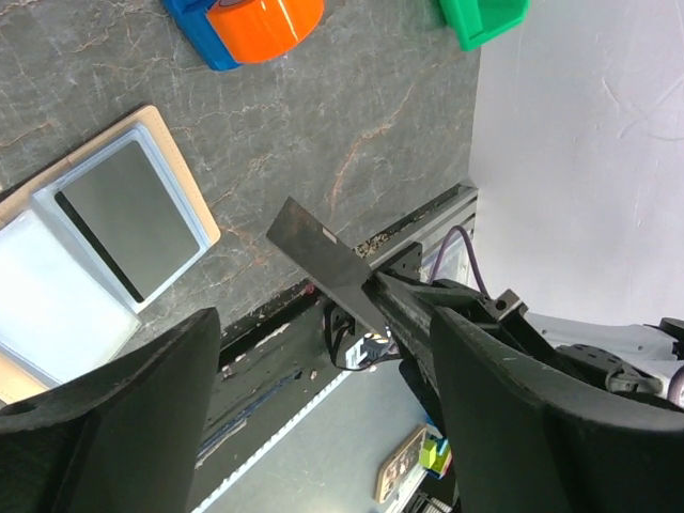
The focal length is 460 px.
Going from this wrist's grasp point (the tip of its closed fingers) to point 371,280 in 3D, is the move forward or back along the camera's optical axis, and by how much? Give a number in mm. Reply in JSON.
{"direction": "forward", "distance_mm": 55}

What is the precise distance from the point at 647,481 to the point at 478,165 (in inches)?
28.39

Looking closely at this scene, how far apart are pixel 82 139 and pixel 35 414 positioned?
21.4 cm

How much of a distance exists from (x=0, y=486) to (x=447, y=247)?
68.3 cm

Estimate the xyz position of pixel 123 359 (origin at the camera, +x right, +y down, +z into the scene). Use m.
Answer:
(-0.046, 0.022, 0.096)

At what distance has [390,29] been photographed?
44.2 centimetres

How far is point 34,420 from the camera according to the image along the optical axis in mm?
61

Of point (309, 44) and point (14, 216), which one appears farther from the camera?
point (309, 44)

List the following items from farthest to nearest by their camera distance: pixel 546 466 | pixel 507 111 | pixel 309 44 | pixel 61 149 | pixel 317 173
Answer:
pixel 507 111
pixel 317 173
pixel 309 44
pixel 61 149
pixel 546 466

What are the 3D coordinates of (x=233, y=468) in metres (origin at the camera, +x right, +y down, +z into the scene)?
(-0.098, 0.192, 0.414)

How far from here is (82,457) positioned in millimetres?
62

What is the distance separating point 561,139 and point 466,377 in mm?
634

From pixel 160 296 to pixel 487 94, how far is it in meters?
0.563

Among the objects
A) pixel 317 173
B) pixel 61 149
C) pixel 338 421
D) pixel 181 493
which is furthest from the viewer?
pixel 338 421

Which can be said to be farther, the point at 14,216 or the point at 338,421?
the point at 338,421

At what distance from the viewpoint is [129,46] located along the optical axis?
0.809ft

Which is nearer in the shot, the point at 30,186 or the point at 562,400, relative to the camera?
the point at 562,400

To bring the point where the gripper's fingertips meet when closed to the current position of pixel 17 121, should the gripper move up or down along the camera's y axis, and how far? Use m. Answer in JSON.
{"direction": "up", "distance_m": 0.083}

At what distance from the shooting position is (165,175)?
0.896 feet

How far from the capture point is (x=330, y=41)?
37.8cm

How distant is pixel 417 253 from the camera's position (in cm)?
60.7

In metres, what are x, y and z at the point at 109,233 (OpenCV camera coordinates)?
(-0.129, -0.013, 0.254)

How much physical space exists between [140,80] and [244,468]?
0.343 metres

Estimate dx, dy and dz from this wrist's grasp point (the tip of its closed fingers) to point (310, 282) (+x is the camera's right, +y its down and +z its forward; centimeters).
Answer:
(-2.5, 0.6, 29.7)

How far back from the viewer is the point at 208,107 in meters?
0.298

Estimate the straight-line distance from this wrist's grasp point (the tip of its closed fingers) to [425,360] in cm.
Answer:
7.5

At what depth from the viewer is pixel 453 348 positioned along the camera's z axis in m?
0.116
